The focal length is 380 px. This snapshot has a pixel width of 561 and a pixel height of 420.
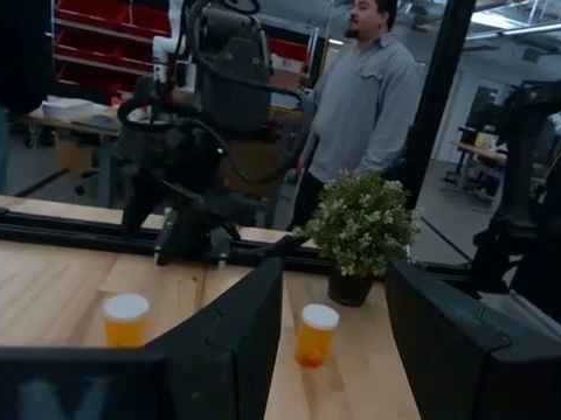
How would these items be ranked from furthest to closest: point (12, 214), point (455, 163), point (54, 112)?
point (455, 163) → point (54, 112) → point (12, 214)

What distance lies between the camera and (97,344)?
45.2 cm

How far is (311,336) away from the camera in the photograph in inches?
18.18

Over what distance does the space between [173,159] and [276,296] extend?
0.353 meters

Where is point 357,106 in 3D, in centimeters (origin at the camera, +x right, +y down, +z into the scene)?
(31.1, -41.8, 151.3)

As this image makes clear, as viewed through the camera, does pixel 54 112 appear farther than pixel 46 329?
Yes

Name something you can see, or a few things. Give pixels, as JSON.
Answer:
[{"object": "table", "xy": [193, 309]}]

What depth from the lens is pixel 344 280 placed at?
2.010 feet

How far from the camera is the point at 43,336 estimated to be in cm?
45.2

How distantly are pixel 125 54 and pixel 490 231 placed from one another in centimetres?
452.8

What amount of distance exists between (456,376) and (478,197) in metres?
5.612

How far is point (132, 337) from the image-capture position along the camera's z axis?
0.420 metres

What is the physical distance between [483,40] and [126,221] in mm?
5837

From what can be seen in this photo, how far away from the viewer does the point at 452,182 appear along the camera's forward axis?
510.6cm

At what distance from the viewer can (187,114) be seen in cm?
40.5

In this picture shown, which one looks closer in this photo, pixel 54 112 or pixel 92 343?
pixel 92 343

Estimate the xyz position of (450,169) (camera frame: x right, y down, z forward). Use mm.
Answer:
(2362, -560, 5090)

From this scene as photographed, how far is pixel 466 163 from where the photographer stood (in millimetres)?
4961
